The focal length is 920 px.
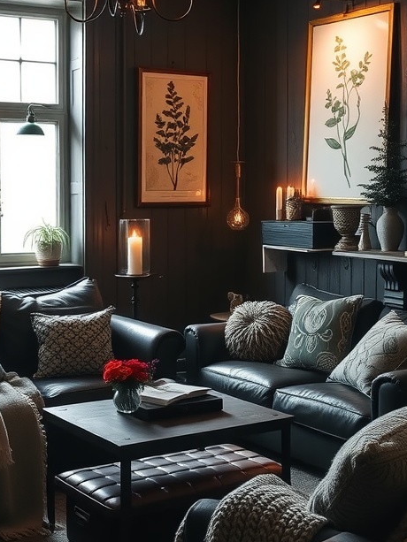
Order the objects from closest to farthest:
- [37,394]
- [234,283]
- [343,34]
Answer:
[37,394] < [343,34] < [234,283]

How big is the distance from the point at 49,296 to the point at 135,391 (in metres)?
1.63

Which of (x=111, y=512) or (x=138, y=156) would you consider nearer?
(x=111, y=512)

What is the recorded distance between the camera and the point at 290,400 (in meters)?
4.48

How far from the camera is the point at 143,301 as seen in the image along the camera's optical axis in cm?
606

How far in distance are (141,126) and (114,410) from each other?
8.40 feet

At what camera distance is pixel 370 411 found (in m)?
4.12

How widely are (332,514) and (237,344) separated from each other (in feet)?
10.0

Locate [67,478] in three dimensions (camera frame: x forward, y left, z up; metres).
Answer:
(3.67, 0.54, -0.82)

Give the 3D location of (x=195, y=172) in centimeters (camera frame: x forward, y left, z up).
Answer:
(618, 5, 66)

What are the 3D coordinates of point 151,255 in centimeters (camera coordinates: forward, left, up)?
(604, 34, 10)

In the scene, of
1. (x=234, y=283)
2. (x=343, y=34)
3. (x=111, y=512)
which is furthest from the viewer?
(x=234, y=283)

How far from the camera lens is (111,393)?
4.65 m

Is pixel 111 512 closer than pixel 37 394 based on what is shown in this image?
Yes

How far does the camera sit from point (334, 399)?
429cm

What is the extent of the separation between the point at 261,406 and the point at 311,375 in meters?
0.65

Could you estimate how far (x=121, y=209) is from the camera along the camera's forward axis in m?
5.94

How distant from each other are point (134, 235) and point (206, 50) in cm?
157

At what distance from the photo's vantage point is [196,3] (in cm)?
613

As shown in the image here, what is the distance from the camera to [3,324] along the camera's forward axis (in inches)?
196

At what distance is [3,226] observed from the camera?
5804mm

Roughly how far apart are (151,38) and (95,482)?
3.33 m

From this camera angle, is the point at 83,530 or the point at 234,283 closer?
the point at 83,530
